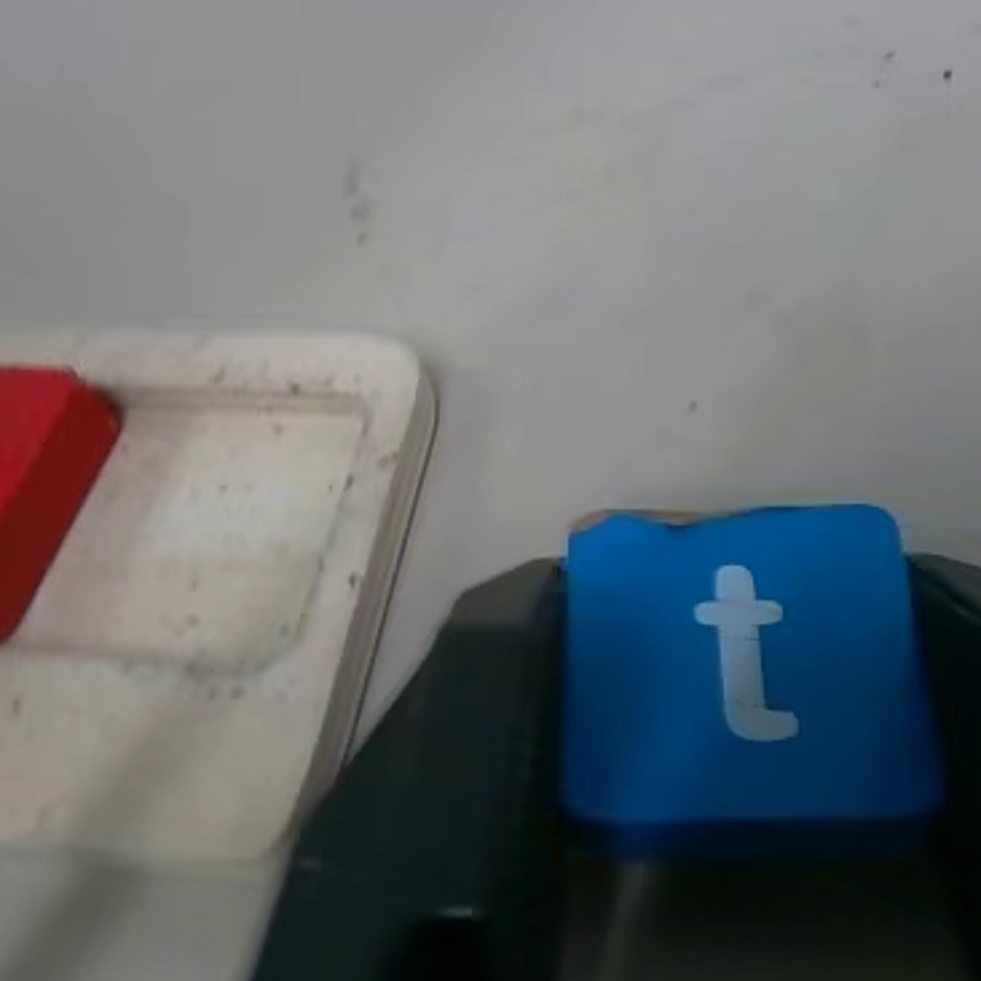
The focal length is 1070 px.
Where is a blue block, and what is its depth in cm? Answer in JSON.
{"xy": [746, 692], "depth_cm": 8.6}
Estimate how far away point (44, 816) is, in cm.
9.6
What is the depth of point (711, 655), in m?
0.09
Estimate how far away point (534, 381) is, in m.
0.12
